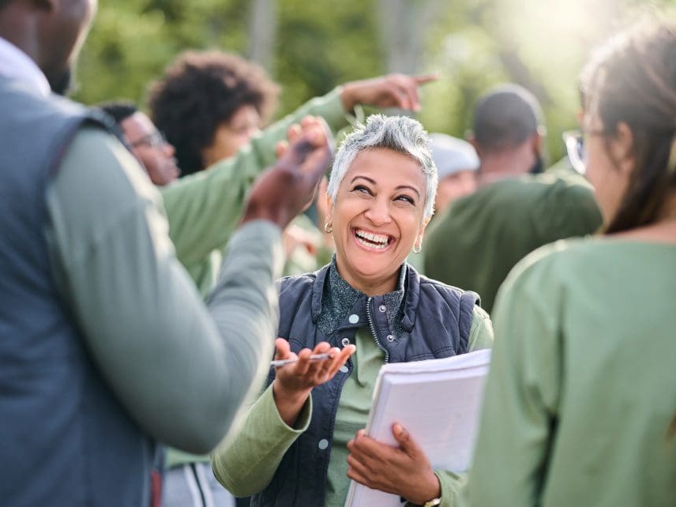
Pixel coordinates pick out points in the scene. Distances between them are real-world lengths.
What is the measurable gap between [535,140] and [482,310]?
2.83 m

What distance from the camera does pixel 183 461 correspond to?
4.10m

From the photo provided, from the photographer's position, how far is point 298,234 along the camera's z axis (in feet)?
20.4

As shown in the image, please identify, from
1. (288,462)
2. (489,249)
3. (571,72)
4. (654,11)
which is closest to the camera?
(654,11)

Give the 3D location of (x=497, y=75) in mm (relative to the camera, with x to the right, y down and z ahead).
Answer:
(4210, -4711, 27372)

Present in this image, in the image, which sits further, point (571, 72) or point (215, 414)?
point (571, 72)

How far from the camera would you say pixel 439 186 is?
7.15m

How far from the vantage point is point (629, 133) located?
2060mm

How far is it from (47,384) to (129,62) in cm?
1997

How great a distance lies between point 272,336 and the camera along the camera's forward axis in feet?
6.63

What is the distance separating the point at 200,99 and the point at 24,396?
13.5 ft

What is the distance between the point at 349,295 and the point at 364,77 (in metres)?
21.2

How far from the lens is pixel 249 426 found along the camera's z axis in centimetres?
284

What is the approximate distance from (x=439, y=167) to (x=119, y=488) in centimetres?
554

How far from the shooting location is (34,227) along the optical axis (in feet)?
5.77

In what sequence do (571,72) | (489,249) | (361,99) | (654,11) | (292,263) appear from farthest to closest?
(571,72)
(292,263)
(489,249)
(361,99)
(654,11)

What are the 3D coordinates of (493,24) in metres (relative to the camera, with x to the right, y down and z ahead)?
(3.59, -5.27, 23.83)

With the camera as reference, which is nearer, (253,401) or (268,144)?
(253,401)

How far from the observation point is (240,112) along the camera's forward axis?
574cm

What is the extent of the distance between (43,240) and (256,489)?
1.35m

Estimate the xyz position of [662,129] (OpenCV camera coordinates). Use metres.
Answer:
(0.64, -0.24, 2.03)

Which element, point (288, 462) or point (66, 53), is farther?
point (288, 462)

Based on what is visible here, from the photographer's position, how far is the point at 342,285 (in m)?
3.12
